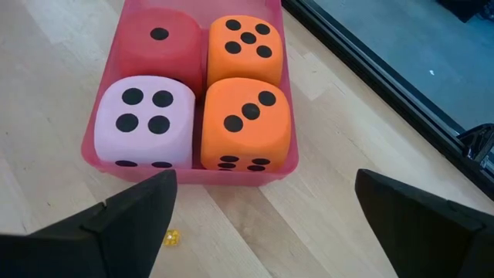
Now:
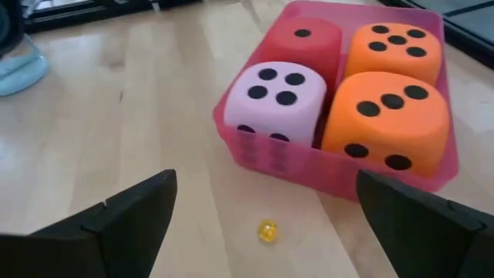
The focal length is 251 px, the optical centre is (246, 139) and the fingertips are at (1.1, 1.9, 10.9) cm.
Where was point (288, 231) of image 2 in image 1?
[187, 229]
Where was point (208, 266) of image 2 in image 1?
out of view
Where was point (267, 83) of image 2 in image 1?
[135, 108]
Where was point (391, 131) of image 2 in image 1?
[253, 143]
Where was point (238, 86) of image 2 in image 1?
[103, 116]
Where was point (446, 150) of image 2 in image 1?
[290, 145]
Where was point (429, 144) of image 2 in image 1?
[279, 146]
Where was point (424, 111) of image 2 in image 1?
[274, 117]
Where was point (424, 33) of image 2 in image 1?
[269, 28]
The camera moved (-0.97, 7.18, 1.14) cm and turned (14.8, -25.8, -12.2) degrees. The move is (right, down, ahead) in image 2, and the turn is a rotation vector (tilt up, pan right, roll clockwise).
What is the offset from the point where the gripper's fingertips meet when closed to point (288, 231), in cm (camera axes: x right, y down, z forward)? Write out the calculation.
Match in image 1: (187, 229)
Lens distortion: small
With the camera's turn undone = (187, 229) rotated by (-14.8, 25.8, 12.2) degrees = (274, 305)
Shift in y = 305 - 231 = 74 px
Pixels from centre = 305 - 139 = 166 px
Depth = (focal length · move down - pixels from centre · move ahead) / shift = (251 · 7.18 - 166 · 1.14) / 74 = (1802.18 - 189.24) / 74 = 1612.94 / 74 = 21.8 cm
Right of the camera = (x - centre x) · depth / focal length = (288 - 246) · 21.8 / 251 = 3.6 cm
Down from the camera = (y - centre y) · depth / focal length = (231 - 139) · 21.8 / 251 = 8.0 cm
Offset = (right, down, depth) - fingertips = (3.6, 8.0, 21.8) - (1.1, 1.9, 10.9) = (2.5, 6.1, 10.9) cm
Would the fingertips close on that exact spot? no
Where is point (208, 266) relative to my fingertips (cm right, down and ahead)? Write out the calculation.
Match in image 1: out of view, so can't triangulate
Depth ≈ 20.5 cm
Right of the camera = (x - centre x) · depth / focal length = (208 - 246) · 20.5 / 251 = -3.1 cm
Down from the camera = (y - centre y) · depth / focal length = (266 - 139) · 20.5 / 251 = 10.4 cm
Offset = (right, down, depth) - fingertips = (-3.1, 10.4, 20.5) - (1.1, 1.9, 10.9) = (-4.2, 8.5, 9.6) cm
Would the fingertips close on that exact spot? no
